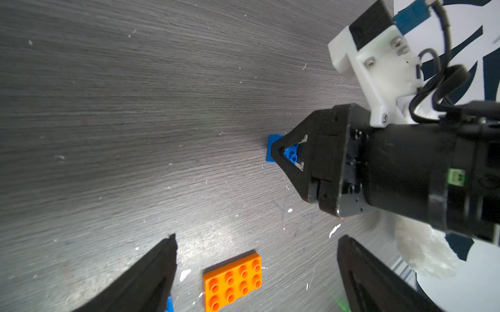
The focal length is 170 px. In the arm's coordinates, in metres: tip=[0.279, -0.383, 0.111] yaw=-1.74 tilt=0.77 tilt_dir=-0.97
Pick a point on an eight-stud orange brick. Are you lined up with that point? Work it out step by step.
Eight-stud orange brick: at (232, 281)
Where the gripper would land if lowered vertically: (200, 209)
Error right in the image ≈ 0.030 m
Error up in the image ≈ -0.069 m
Image right, in the arm's axes = (cos(yaw), sin(yaw)) = (cos(-1.74), sin(-1.74)) = (-0.168, -0.986)
Image up, in the arm's axes = (-sin(yaw), cos(yaw)) = (0.986, -0.168)
Move = error right * image right + error up * image up = 0.030 * (-0.168, -0.986) + (-0.069) * (0.986, -0.168) = (-0.073, -0.018) m
Goal = tip + move = (0.279, -0.383) + (-0.073, -0.018) = (0.206, -0.401) m
Distance to move = sqrt((-0.073)^2 + (-0.018)^2) = 0.075 m
Lined up (within 0.02 m)? 0.075 >= 0.02, so no
